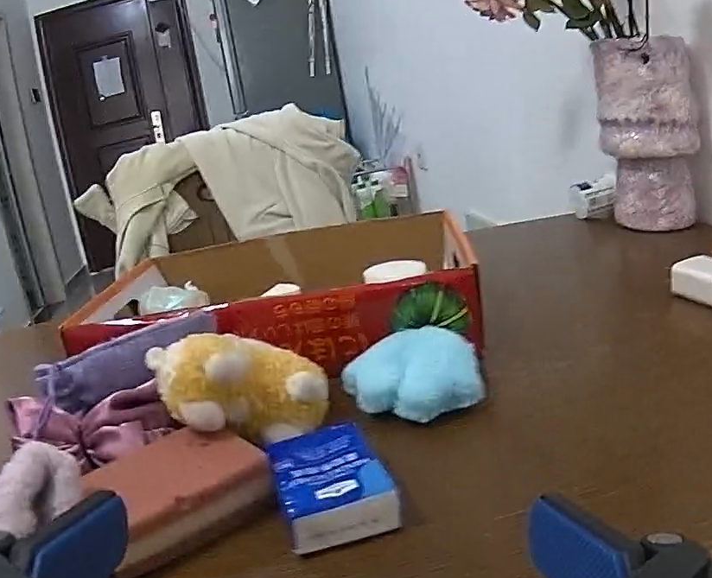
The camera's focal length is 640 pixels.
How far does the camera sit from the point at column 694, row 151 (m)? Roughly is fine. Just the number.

0.69

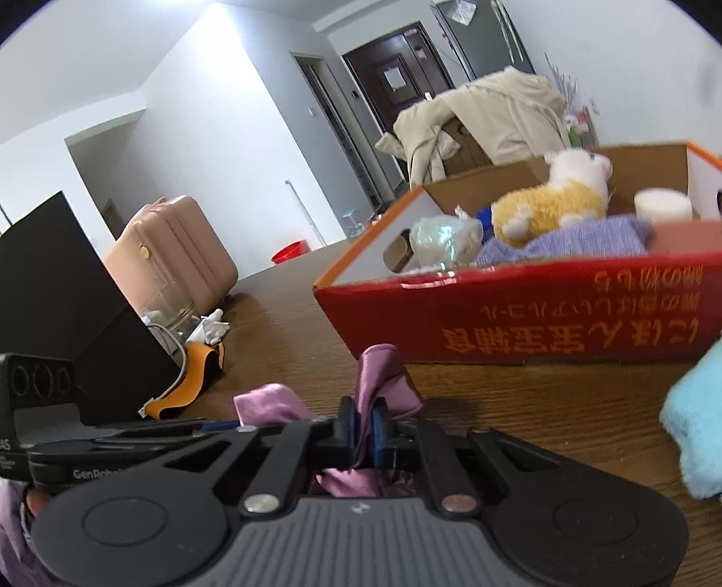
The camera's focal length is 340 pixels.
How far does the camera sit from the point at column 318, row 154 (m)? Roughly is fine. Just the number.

2.67

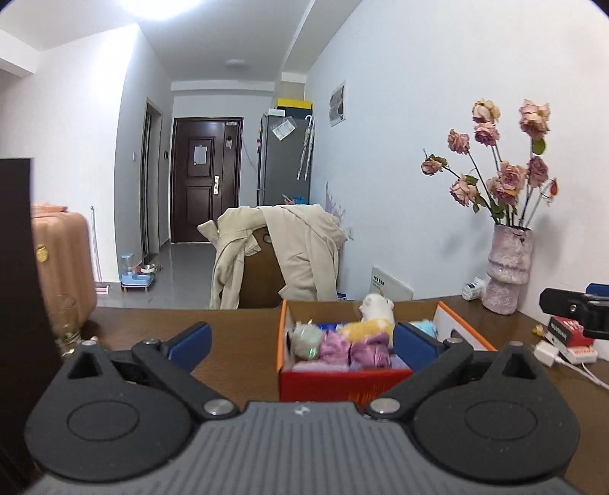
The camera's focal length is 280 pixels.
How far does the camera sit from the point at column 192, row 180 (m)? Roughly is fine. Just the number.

4.31

